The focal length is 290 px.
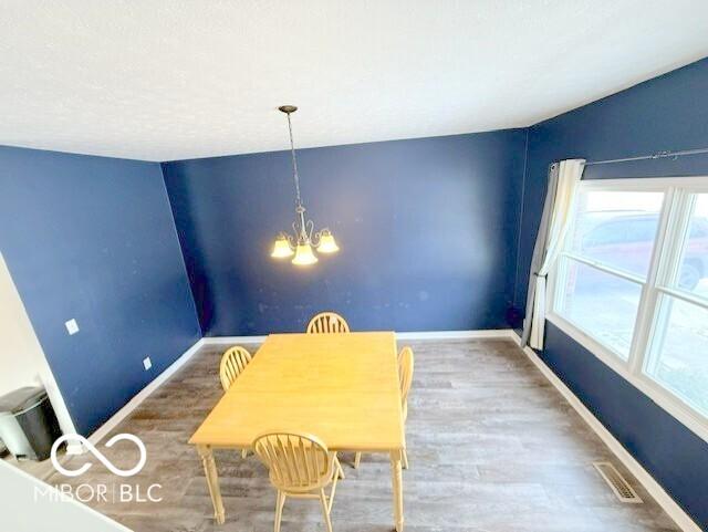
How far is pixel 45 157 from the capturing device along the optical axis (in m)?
2.45

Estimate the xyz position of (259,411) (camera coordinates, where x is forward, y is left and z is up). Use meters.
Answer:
(1.83, 0.60, -0.93)

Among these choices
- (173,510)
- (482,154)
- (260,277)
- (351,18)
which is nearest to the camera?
(351,18)

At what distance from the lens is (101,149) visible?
266 centimetres

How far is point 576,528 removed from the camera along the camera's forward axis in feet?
5.72

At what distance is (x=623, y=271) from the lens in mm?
2227

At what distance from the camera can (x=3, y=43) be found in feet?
3.03

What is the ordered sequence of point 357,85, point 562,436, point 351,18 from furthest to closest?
point 562,436 → point 357,85 → point 351,18

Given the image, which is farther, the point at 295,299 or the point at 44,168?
the point at 295,299

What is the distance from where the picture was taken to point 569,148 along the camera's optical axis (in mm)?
2607

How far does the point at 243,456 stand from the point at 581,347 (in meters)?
3.06

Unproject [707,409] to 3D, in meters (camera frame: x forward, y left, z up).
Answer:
(1.66, -2.04, -0.83)

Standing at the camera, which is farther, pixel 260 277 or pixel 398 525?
pixel 260 277

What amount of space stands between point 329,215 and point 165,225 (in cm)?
215

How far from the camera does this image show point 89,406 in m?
2.65

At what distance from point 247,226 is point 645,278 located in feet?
12.9

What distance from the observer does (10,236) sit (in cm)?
220

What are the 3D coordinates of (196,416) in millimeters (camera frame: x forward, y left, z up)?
(2895, 1583, -1510)

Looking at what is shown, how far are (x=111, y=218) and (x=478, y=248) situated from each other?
417 cm

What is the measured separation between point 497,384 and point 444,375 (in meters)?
0.53

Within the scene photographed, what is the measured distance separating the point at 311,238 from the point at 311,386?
2143 mm

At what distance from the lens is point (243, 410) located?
1.85m

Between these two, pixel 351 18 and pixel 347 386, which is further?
pixel 347 386
